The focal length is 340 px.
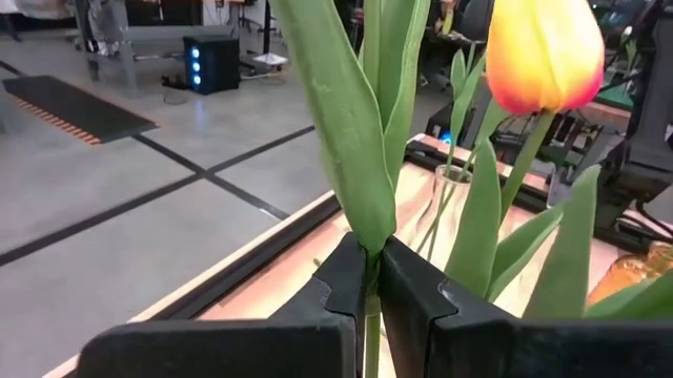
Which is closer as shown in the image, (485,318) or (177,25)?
(485,318)

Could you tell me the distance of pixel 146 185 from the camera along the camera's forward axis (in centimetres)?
195.8

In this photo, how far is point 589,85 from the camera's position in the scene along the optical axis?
3.95 inches

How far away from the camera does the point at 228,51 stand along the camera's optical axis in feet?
10.842

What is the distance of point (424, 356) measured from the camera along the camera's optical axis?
62mm

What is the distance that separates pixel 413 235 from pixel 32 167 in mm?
2375

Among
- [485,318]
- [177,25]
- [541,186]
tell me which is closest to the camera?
[485,318]

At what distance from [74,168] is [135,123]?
720 millimetres

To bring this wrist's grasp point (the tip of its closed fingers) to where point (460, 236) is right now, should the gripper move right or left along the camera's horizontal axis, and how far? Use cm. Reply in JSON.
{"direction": "right", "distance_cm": 3.2}

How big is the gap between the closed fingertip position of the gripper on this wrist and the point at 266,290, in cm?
30.8

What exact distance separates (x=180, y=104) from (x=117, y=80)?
0.852 meters

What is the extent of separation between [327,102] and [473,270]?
7.8cm

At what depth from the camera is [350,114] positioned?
3.42 inches

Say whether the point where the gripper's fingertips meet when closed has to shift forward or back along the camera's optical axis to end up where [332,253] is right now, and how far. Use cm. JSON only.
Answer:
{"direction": "back", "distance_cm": 2.0}

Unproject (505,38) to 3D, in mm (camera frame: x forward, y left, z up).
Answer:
(106, -52, 48)

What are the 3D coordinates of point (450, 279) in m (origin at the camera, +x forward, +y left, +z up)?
(0.073, -0.024, -0.019)

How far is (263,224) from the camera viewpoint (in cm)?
182.2

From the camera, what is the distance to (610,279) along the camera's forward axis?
1.271ft

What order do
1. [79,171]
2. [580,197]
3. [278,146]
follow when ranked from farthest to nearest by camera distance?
1. [278,146]
2. [79,171]
3. [580,197]

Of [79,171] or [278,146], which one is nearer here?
[79,171]

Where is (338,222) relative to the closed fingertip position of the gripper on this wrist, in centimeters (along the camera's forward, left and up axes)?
(40.7, 1.3, -2.6)

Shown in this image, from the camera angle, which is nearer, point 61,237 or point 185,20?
point 61,237

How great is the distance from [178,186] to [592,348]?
86.58 inches

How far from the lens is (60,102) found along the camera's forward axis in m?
2.715

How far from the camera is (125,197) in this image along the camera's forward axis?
1838 millimetres

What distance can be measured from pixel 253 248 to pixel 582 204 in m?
0.372

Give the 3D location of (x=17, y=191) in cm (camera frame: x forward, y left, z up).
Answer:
(175.3, 167.7, 0.3)
